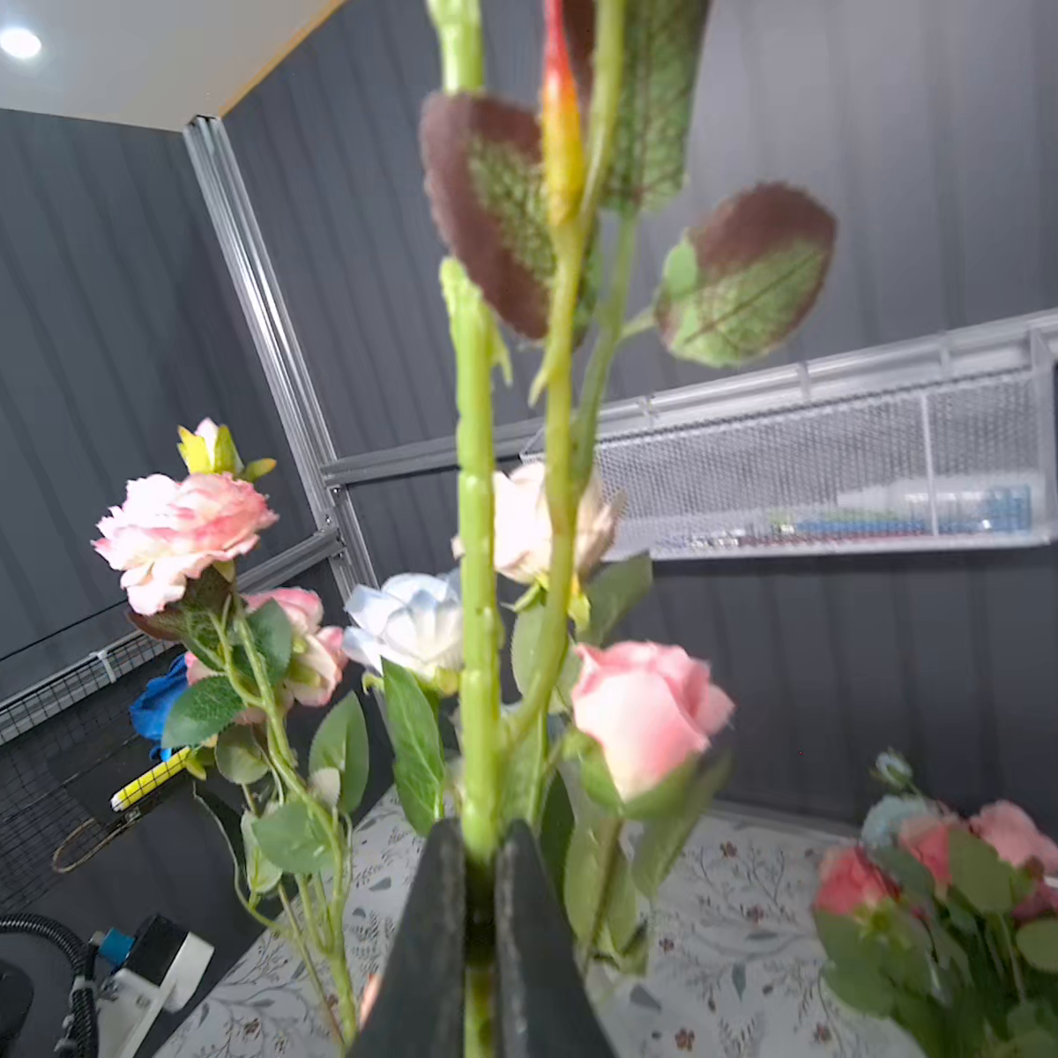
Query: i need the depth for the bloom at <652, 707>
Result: 0.204 m
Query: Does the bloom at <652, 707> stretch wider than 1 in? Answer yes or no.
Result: yes
